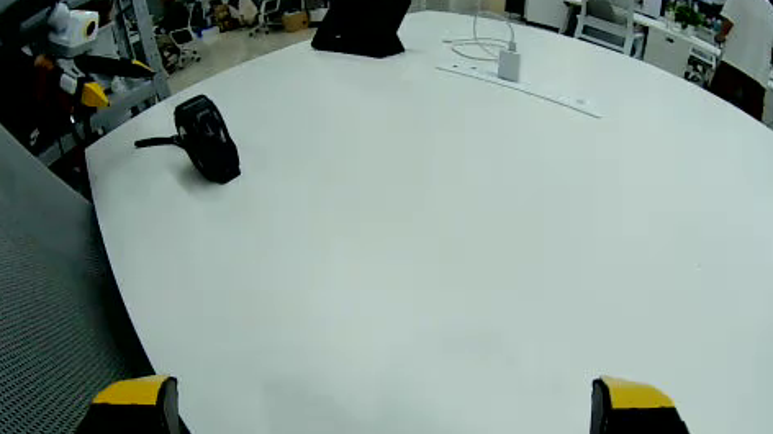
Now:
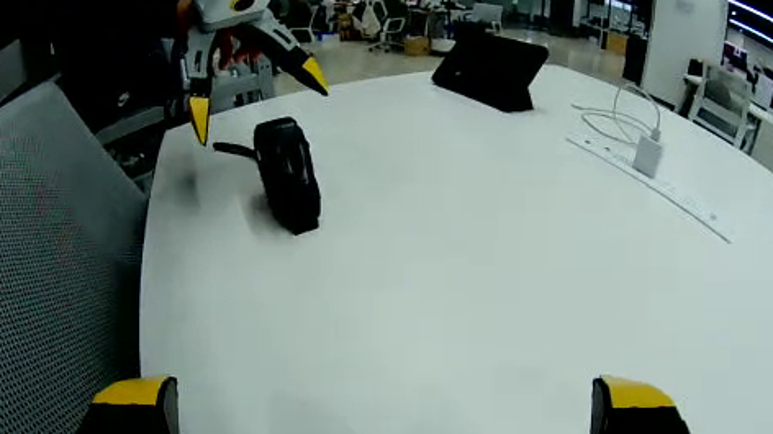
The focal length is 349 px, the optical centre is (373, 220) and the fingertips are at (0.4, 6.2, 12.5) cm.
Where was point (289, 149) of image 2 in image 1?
[206, 116]
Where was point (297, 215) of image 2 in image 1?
[221, 168]
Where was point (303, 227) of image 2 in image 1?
[227, 177]
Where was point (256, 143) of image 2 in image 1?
[177, 121]
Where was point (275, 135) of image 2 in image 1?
[193, 108]
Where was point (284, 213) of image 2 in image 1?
[209, 170]
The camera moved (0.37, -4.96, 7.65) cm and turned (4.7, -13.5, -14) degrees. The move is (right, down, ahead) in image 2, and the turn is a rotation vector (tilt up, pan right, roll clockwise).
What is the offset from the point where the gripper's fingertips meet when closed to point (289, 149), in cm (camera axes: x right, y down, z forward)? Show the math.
In image 1: (206, 116)
Lens distortion: too large to triangulate
Depth by eye ≈ 28.6 cm
Right of the camera ≈ -7.2 cm
Down from the camera ≈ -6.1 cm
Offset = (right, down, depth) - fingertips = (-7.2, -6.1, 28.6) - (0.4, 6.2, 12.5) = (-7.6, -12.3, 16.1) cm
Would closing now pinch that exact spot? no
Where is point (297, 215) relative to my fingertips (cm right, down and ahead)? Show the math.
In image 1: (221, 168)
Lens distortion: too large to triangulate
Depth by eye ≈ 30.0 cm
Right of the camera ≈ -6.7 cm
Down from the camera ≈ -0.5 cm
Offset = (right, down, depth) - fingertips = (-6.7, -0.5, 30.0) - (0.4, 6.2, 12.5) = (-7.1, -6.7, 17.5) cm
Would closing now pinch that exact spot? no
